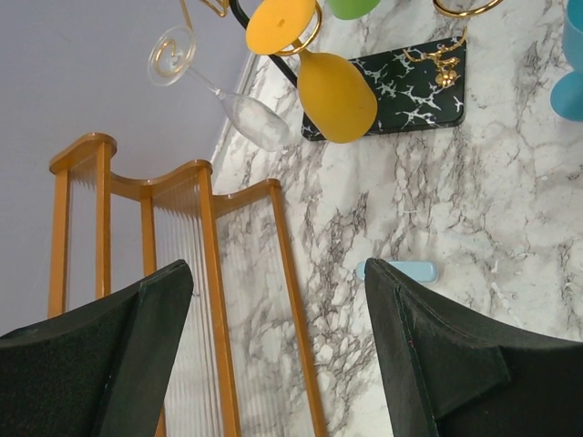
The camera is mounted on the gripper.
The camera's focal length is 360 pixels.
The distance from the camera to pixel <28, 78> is 479 millimetres.
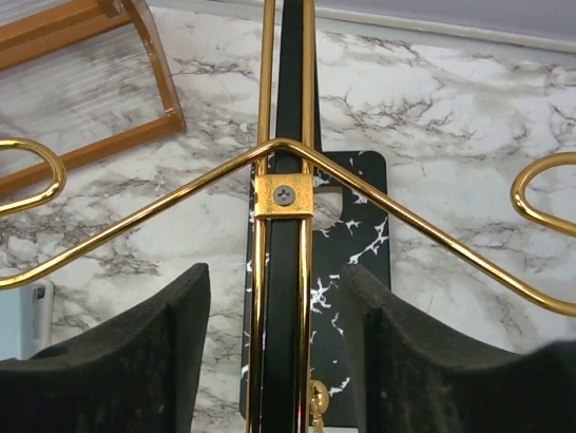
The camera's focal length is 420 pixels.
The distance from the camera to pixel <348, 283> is 127 millimetres.
